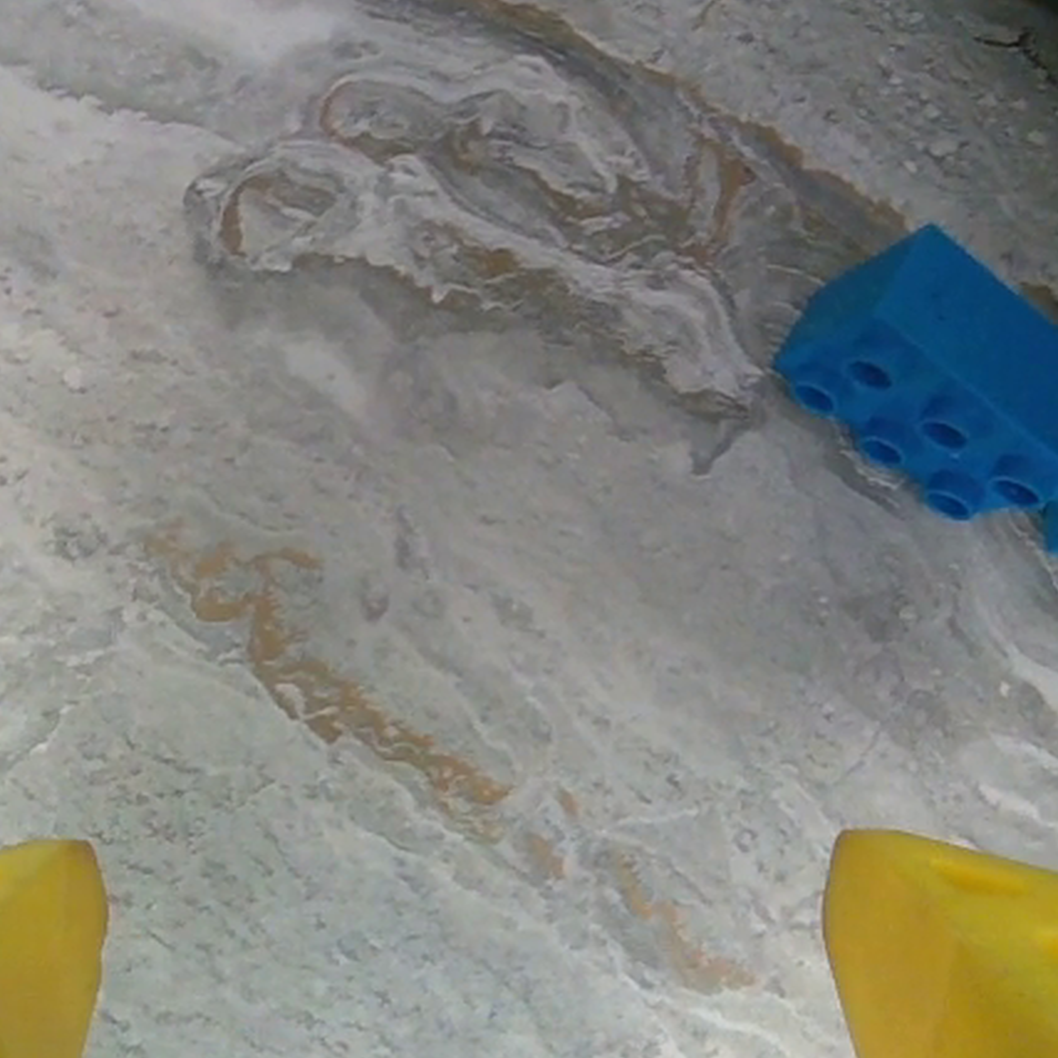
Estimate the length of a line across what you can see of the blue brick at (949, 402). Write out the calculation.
Actual span ≈ 3.4 cm
Opposite edges: (896, 467), (1030, 305)
Apparent span = √((1030 - 896)² + (467 - 305)²) = 210 px
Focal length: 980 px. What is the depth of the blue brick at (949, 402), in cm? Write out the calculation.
Distance from the camera = focal length × actual span / apparent span = 980 × 3.4 / 210 = 15.9 cm
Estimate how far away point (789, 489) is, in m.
0.18
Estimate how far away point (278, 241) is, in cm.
16.4
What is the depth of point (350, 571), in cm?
16.0
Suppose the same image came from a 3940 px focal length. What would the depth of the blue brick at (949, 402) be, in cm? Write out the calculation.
Distance from the camera = focal length × actual span / apparent span = 3940 × 3.4 / 210 = 63.8 cm
